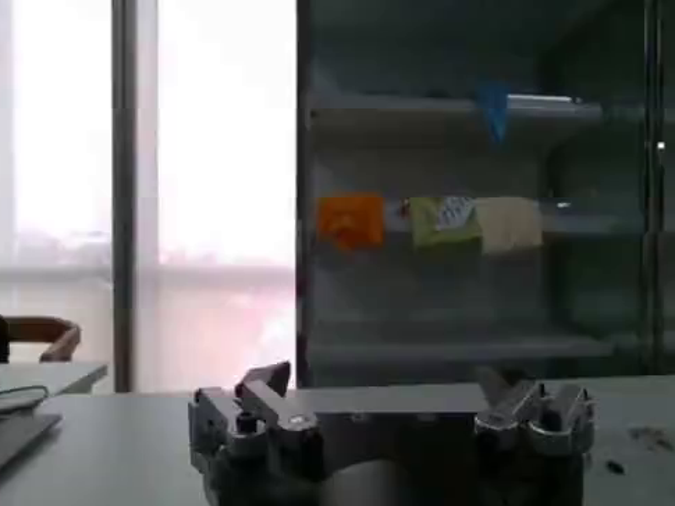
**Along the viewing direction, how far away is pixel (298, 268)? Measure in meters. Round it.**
1.61m

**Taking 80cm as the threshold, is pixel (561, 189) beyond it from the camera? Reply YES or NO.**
YES

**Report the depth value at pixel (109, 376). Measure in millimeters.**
1800mm

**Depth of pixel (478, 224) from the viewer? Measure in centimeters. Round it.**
127cm

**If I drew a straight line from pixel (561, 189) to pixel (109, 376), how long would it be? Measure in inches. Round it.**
72in

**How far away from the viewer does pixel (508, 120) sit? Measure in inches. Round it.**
54in

